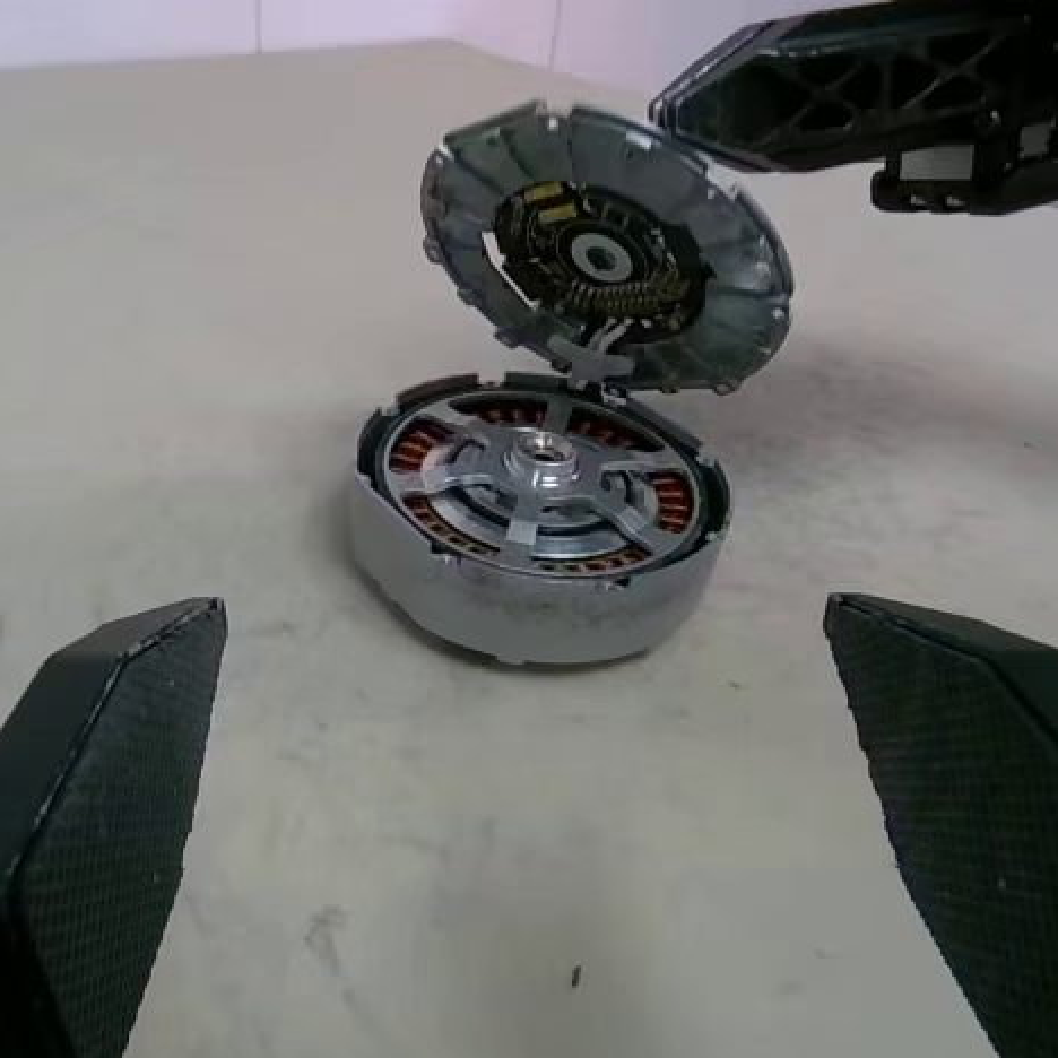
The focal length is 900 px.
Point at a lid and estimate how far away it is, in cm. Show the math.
Position in the image: (620, 261)
Edges: (429, 158), (783, 341)
Span in the image = sqrt((783 - 429)^2 + (341 - 158)^2) = 399 px
Physical span: about 8.9 cm
Depth = focal length * physical span / span in the image = 900 * 8.9 / 399 = 20.1 cm
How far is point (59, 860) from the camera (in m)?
0.062
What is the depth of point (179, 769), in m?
0.087
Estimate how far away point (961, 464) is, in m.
0.303
